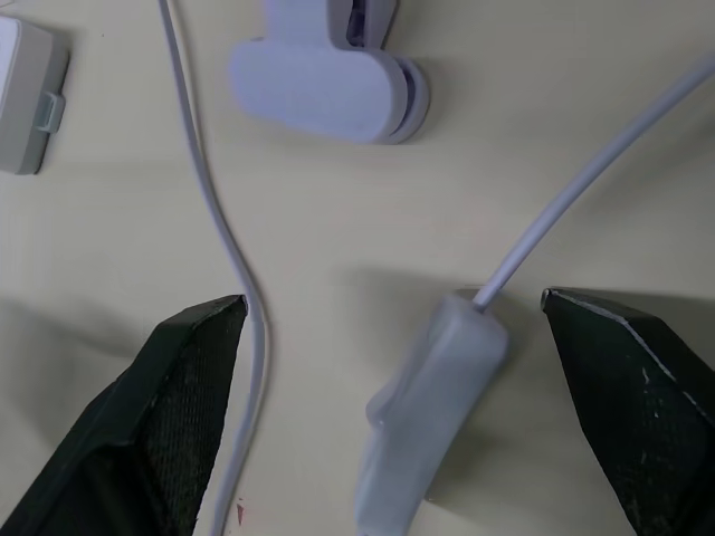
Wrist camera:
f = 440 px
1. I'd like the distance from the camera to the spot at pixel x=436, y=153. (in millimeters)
121
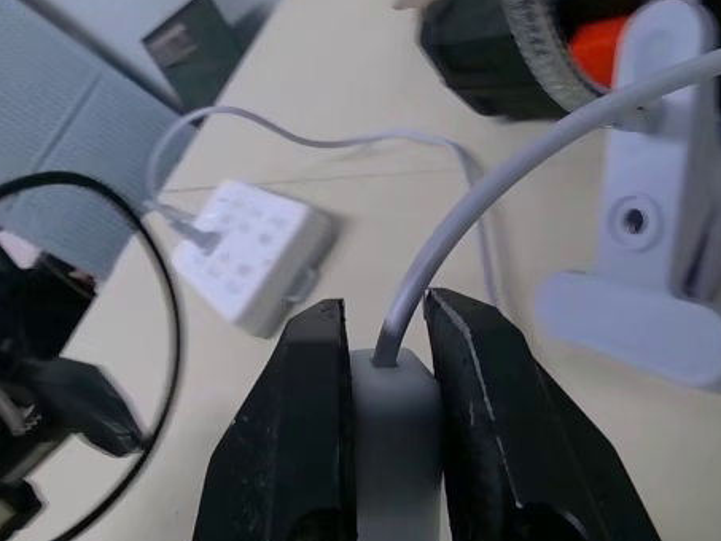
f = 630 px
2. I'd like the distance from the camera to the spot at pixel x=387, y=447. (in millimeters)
83
